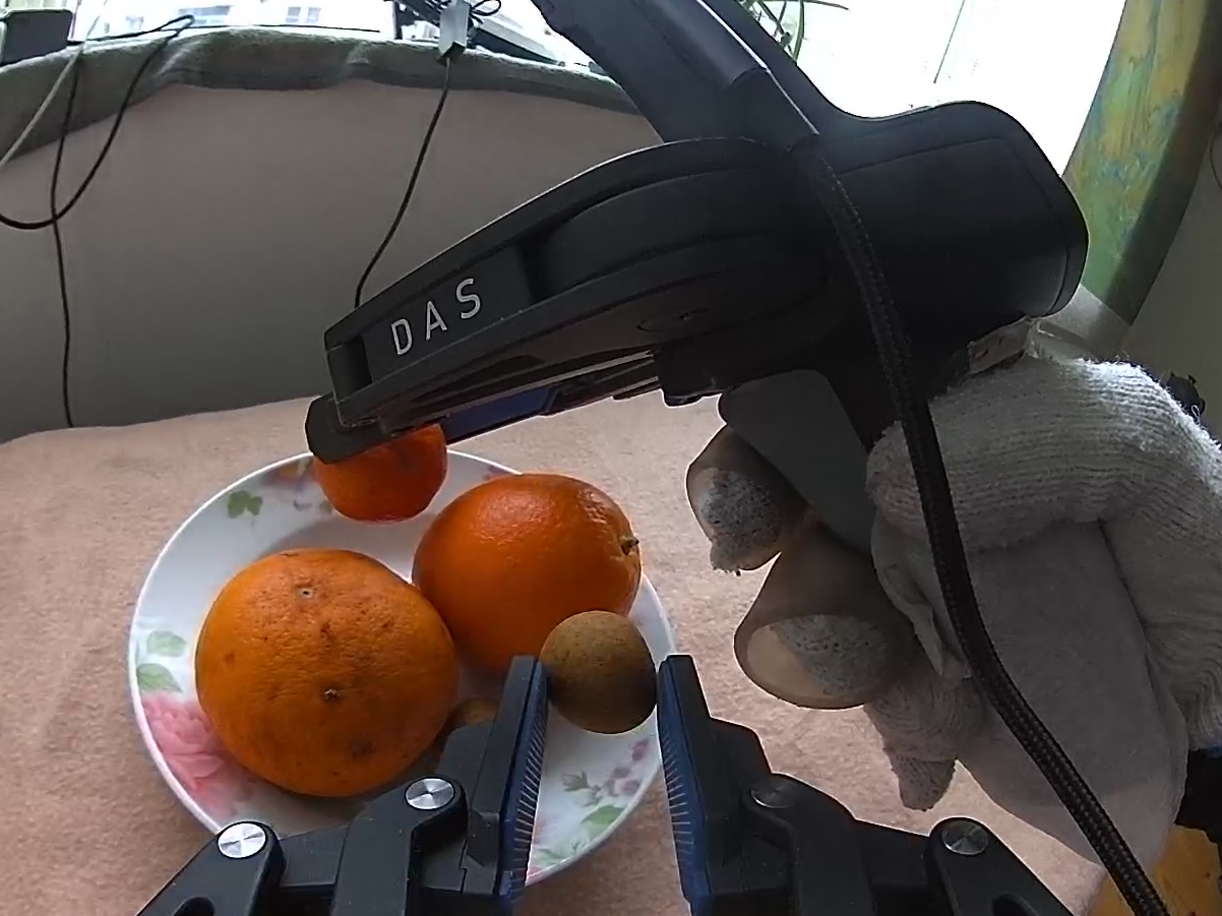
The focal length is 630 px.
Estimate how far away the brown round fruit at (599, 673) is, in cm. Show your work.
Physical span ≈ 2.5 cm
Opposite edges: (583, 613), (616, 734)
Span in the image = sqrt((616 - 583)^2 + (734 - 613)^2) = 125 px
Depth = focal length * physical span / span in the image = 630 * 2.5 / 125 = 12.6 cm
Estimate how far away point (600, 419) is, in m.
0.37
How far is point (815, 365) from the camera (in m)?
0.11
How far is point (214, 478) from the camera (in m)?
0.25
